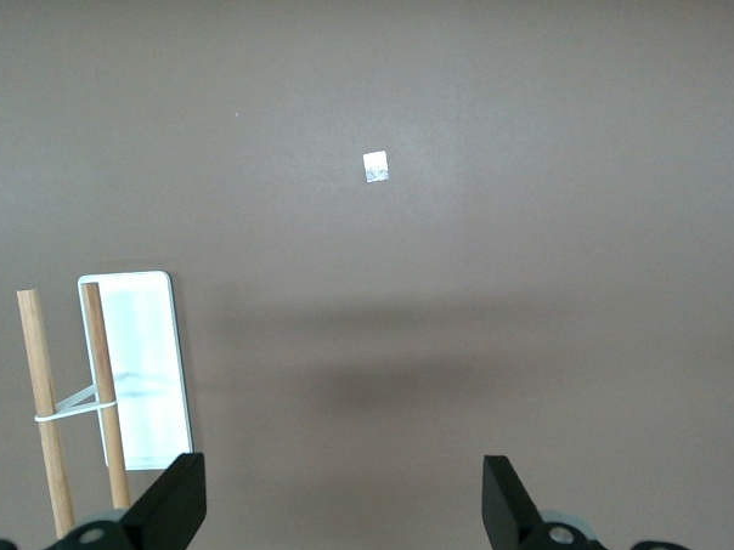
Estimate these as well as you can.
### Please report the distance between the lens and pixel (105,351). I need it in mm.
454 mm

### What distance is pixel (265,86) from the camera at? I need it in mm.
515 mm

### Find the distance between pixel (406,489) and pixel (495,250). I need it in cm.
30.7 cm

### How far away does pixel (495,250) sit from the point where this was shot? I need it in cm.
52.3 cm

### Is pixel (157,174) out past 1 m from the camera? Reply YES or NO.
NO

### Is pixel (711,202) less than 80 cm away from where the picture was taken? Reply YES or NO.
YES

